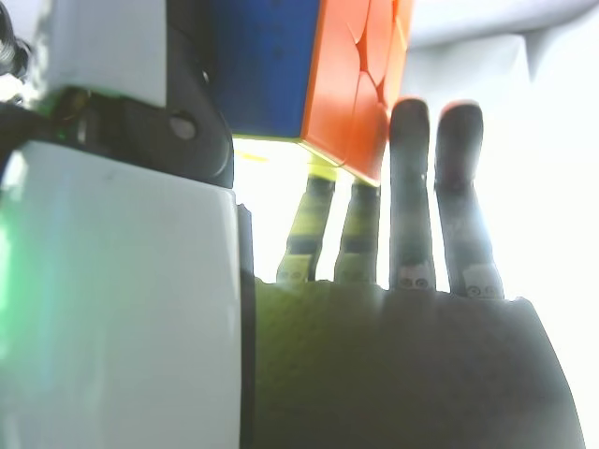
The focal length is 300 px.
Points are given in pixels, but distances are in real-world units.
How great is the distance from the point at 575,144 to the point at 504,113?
7.0cm

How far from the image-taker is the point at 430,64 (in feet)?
1.015

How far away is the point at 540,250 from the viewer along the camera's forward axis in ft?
0.918

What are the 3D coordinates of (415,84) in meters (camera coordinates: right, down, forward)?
(0.104, -0.154, 0.313)

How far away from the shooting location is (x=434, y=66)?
307 mm

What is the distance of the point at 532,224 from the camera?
11.09 inches

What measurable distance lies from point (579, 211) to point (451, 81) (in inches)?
6.95

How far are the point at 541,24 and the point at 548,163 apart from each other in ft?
0.441

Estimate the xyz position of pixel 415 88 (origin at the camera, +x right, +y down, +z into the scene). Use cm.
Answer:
(10.4, -15.0, 31.3)

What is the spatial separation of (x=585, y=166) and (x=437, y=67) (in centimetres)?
17.2

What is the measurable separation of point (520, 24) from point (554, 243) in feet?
0.705

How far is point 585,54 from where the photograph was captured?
0.252 m

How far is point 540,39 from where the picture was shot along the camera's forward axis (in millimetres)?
272

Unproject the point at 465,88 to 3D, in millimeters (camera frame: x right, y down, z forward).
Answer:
(148, -140, 291)

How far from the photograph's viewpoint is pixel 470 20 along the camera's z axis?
0.899ft

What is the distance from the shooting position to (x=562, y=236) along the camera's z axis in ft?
0.898

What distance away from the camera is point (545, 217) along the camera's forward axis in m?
0.278

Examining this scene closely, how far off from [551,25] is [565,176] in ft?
0.476
